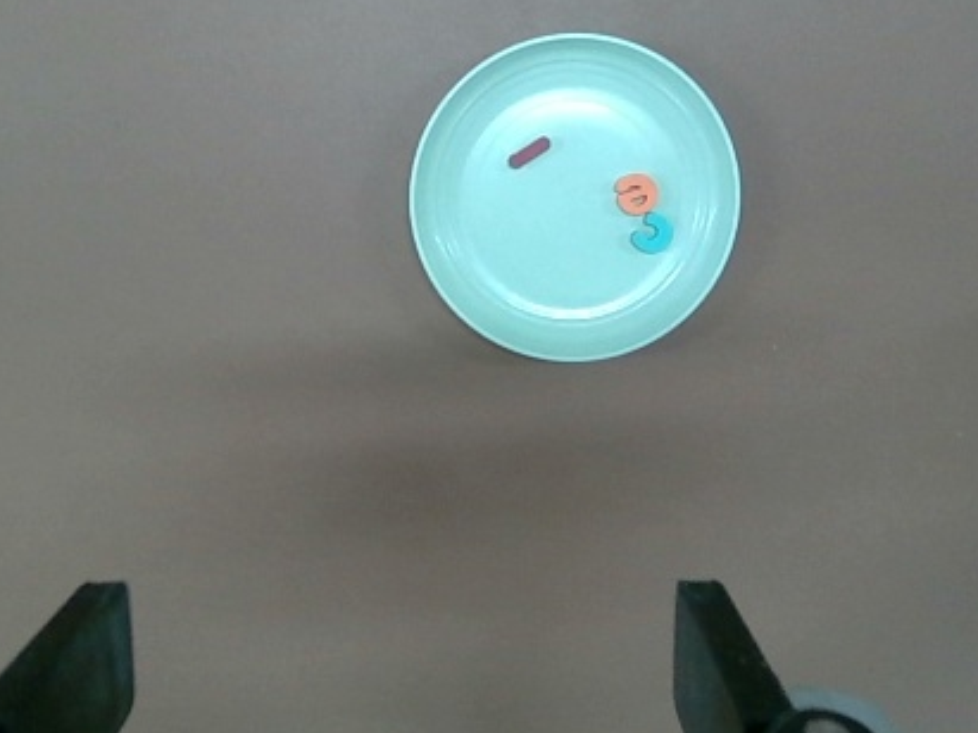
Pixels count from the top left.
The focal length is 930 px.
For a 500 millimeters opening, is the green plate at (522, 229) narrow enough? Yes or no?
Yes.
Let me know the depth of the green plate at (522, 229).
Approximately 573 millimeters.
